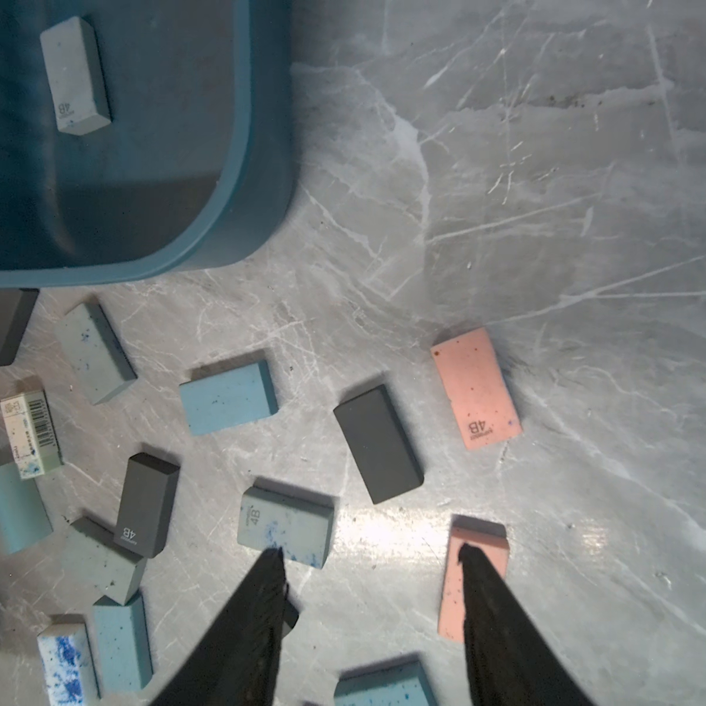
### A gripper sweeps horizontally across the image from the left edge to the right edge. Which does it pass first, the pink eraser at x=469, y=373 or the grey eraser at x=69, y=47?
the grey eraser

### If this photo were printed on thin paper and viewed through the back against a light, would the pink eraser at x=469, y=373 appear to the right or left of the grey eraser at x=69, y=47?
left

